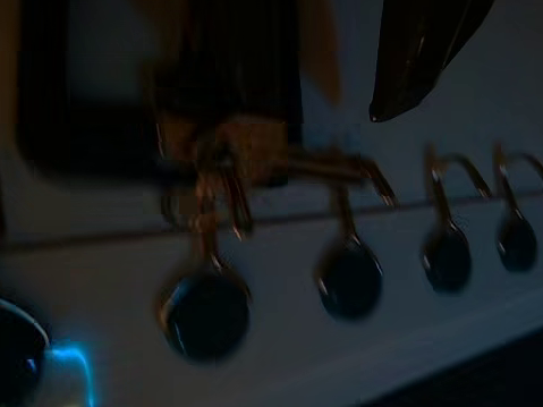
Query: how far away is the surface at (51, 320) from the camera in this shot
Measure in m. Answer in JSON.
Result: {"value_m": 0.088}
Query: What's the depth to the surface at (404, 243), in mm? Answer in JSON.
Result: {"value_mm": 129}
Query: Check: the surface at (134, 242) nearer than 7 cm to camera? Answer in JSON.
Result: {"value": false}
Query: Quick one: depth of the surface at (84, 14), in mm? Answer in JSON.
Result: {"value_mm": 88}
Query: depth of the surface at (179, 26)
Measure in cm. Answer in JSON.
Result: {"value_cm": 9.6}
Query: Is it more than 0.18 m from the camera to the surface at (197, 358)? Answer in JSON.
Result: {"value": false}
